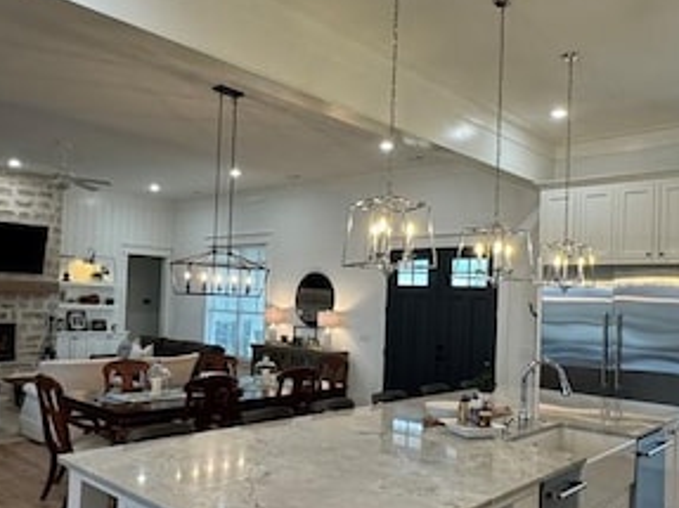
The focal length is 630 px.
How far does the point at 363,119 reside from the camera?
4.63 metres

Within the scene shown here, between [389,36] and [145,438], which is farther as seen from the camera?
[389,36]

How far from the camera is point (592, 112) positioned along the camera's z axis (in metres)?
5.92

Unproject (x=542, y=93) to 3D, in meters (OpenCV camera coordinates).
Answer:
(1.73, -1.35, 5.43)

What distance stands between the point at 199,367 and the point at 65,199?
528cm

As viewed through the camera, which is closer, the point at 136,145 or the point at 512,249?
the point at 512,249

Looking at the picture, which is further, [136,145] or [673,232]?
[136,145]

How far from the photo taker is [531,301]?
23.5ft

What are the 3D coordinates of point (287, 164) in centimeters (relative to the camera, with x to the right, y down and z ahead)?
(-68, -116, 838)

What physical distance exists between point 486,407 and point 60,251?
8.76 m

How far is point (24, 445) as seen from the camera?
6.07 metres

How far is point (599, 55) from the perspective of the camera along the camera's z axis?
15.1ft

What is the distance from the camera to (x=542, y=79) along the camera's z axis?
16.7ft

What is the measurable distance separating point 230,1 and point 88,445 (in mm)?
4358

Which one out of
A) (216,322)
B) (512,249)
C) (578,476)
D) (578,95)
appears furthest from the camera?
(216,322)

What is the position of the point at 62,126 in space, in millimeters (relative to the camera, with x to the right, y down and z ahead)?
(-2988, -1357, 6881)

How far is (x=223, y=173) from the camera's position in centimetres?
919

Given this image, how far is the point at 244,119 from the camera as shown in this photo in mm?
6339

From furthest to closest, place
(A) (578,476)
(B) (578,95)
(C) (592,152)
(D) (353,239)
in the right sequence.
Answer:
(D) (353,239) → (C) (592,152) → (B) (578,95) → (A) (578,476)

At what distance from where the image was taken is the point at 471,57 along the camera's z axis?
186 inches

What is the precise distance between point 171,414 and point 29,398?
78.6 inches

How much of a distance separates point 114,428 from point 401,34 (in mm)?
3896

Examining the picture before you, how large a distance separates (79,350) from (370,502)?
935cm
